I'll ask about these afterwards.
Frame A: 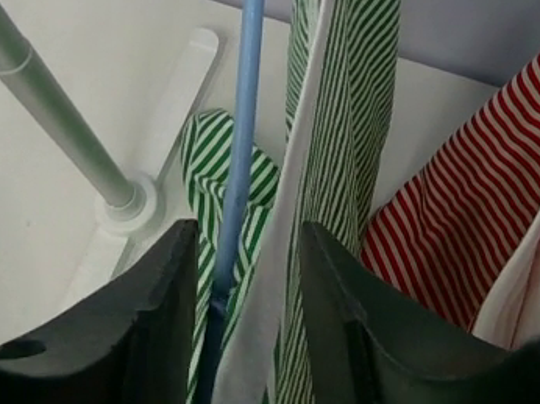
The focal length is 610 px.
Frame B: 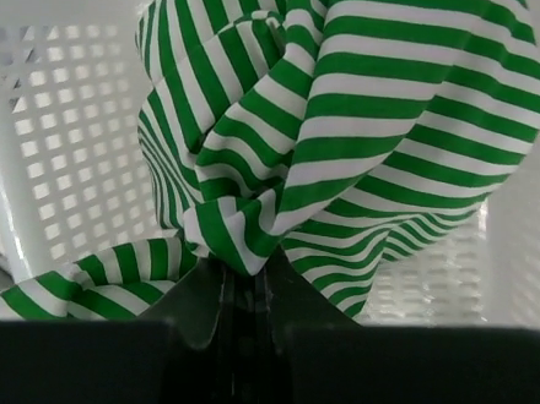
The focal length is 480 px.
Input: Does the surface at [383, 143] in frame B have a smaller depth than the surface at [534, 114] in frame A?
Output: Yes.
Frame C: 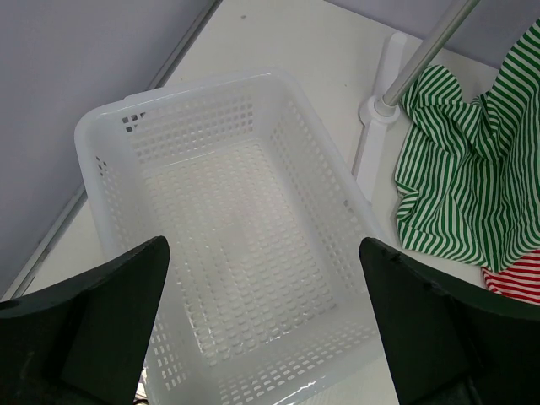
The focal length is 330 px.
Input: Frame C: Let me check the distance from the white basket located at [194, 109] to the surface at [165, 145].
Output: 2.5 inches.
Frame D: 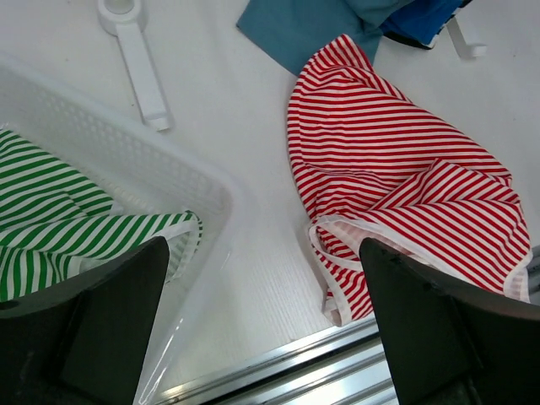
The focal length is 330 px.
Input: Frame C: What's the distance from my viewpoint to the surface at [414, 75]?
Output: 17.4 inches.
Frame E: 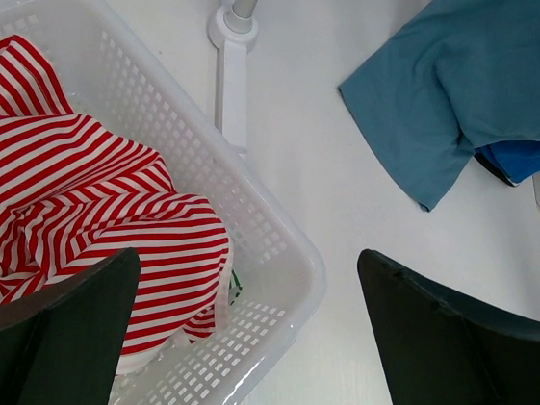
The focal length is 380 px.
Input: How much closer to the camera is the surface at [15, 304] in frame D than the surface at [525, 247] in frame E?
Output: 18.3 inches.
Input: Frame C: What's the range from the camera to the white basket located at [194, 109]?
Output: 16.0 inches.
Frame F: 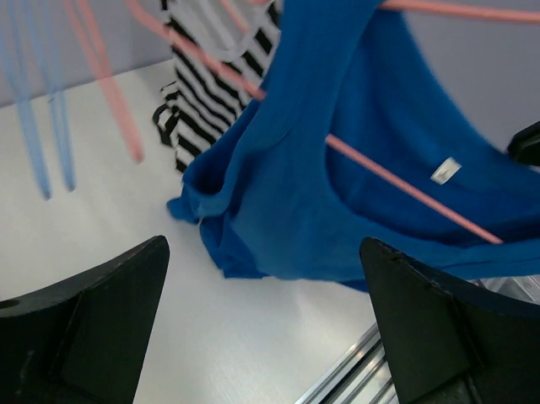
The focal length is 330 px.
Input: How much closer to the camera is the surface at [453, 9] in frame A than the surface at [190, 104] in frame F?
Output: 3.7 inches.
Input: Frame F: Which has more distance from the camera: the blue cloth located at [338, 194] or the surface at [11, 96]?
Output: The surface at [11, 96].
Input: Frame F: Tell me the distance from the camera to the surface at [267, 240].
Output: 12.9 inches.
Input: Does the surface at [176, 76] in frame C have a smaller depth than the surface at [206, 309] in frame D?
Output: No.
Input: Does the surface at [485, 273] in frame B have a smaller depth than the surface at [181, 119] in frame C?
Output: Yes.
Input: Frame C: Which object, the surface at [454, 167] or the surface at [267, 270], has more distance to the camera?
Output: The surface at [454, 167].
